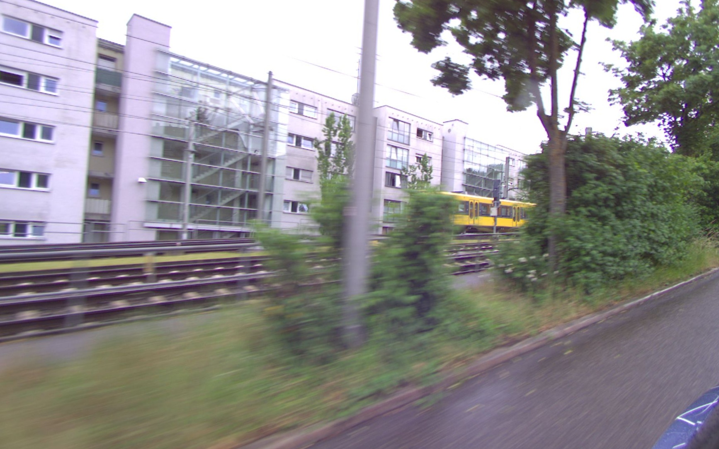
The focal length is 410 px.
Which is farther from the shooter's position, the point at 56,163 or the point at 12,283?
the point at 56,163

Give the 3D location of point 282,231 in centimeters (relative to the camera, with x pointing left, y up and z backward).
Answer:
(84, -7, -451)

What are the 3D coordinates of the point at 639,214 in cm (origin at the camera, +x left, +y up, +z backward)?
(-580, 21, -853)

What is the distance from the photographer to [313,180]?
35.6 metres

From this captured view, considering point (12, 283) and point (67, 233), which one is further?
point (67, 233)

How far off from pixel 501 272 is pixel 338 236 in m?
3.73

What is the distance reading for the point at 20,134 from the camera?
2297cm

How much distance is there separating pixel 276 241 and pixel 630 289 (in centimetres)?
696

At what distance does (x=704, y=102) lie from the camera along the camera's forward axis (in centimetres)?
1375

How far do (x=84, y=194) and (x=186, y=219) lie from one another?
6.61 metres

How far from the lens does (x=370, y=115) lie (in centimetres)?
433

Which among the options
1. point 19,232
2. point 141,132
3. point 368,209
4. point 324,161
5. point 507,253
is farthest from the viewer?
point 324,161

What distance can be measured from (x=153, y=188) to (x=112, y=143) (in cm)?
490

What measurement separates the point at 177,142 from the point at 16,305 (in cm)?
2371

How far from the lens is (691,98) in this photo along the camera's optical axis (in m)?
12.9

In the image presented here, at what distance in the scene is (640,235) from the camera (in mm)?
8354

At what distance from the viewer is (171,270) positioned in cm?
1162

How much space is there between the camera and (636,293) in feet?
24.7

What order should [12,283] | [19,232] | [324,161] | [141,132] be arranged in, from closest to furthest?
[12,283] < [19,232] < [141,132] < [324,161]

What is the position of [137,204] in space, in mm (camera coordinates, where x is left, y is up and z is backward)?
(14104, 1225, -26172)

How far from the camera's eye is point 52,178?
23.8 metres

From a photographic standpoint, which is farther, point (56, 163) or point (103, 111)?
point (103, 111)

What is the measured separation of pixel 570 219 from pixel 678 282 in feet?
12.4
